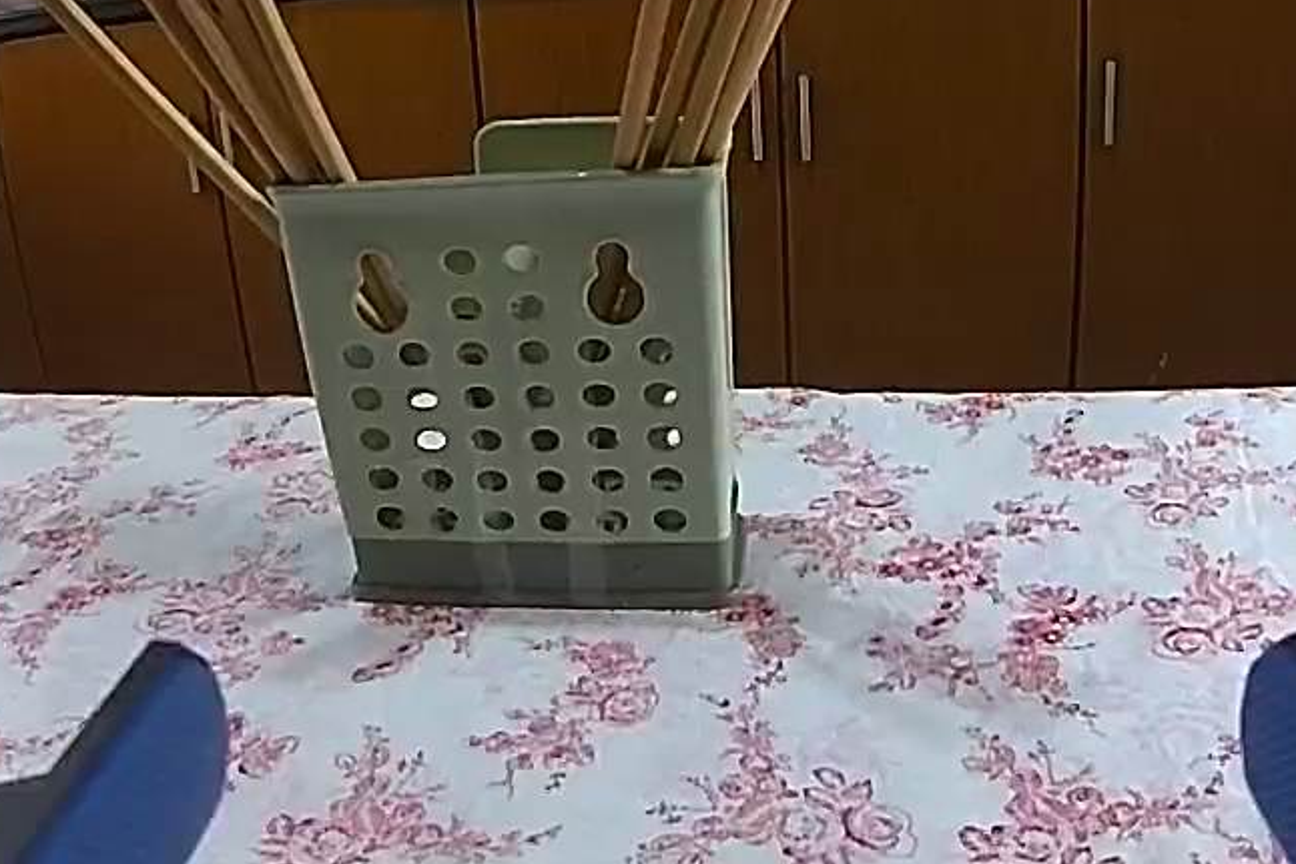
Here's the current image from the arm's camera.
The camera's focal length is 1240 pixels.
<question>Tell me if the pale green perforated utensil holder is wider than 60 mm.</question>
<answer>Yes</answer>
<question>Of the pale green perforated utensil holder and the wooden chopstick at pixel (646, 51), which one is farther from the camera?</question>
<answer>The pale green perforated utensil holder</answer>
